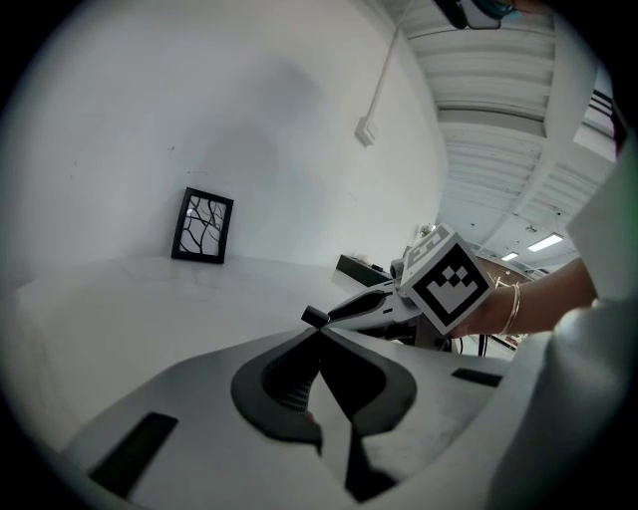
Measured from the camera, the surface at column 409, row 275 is 0.113 m away.
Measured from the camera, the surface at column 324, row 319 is 0.196 m away.
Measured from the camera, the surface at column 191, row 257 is 0.258 m away.
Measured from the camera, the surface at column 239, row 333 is 0.159 m away.
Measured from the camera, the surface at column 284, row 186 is 0.398 m away.
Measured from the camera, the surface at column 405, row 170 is 0.793 m away.
